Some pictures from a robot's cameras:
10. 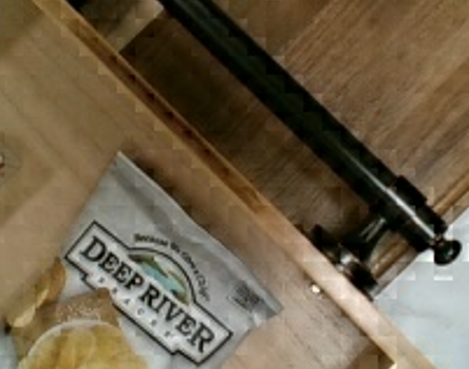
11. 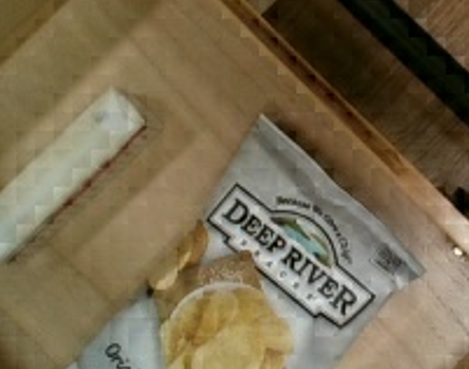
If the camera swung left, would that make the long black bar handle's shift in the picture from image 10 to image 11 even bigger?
Yes.

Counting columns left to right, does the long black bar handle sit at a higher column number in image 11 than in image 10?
Yes.

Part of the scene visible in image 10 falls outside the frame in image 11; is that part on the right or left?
Right.

